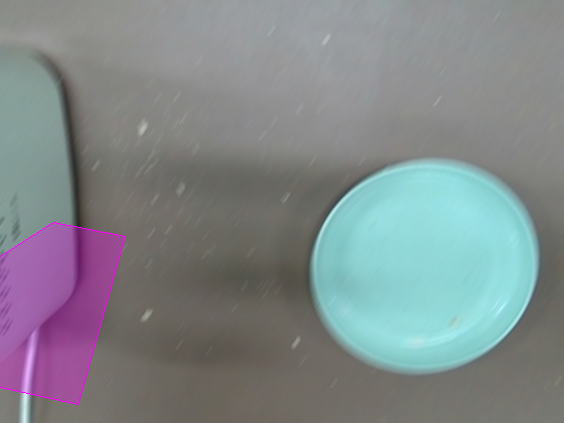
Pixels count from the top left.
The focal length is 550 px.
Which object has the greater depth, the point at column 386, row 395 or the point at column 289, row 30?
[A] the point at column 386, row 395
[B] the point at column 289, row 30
[A]
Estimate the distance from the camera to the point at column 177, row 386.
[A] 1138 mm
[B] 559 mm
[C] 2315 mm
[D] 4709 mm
[B]
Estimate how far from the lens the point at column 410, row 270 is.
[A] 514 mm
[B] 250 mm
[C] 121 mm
[A]
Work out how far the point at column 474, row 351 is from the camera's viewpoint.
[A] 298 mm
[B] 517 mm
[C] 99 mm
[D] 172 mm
[B]
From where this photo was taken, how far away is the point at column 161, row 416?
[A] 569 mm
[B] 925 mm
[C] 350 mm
[A]
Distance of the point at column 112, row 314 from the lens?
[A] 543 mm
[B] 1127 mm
[A]
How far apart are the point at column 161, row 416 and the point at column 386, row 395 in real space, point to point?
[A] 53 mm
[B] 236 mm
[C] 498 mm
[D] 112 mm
[B]
